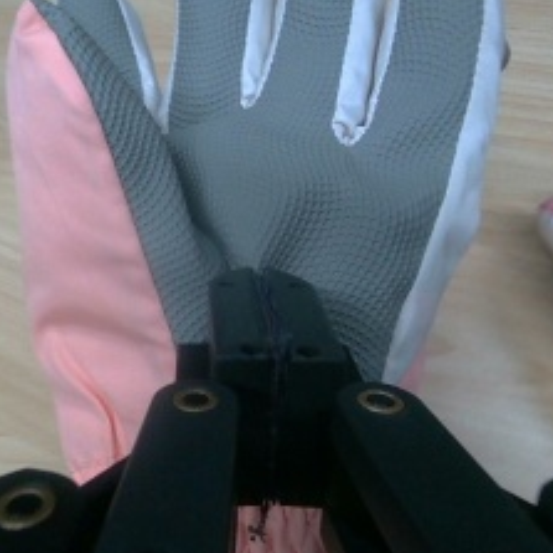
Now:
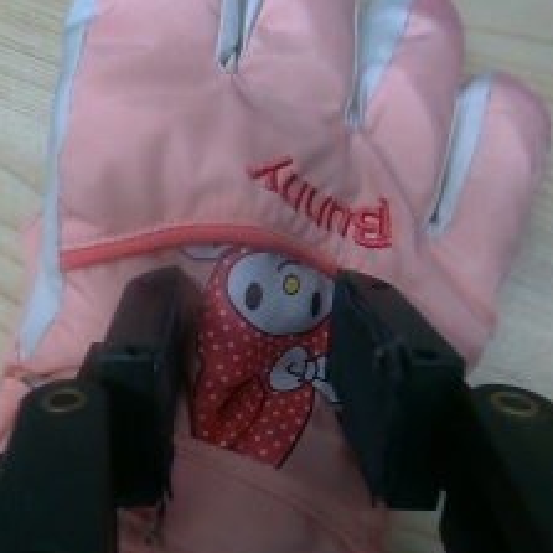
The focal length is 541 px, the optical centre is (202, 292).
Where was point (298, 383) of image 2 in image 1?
out of view
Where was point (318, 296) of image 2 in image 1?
out of view
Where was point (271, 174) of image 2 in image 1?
out of view
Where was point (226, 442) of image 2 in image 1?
out of view
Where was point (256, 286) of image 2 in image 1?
out of view
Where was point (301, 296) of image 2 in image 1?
out of view
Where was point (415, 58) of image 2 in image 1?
out of view
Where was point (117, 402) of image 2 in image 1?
on the gripper
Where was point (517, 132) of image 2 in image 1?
out of view
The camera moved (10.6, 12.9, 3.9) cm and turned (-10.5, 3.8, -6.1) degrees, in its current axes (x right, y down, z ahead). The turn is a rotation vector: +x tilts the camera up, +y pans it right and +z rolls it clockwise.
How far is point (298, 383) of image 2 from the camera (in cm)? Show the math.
Match in image 1: out of view, so can't triangulate
Estimated depth ≈ 9.7 cm
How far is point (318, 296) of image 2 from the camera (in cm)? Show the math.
Match in image 1: out of view, so can't triangulate
Estimated depth ≈ 9.9 cm
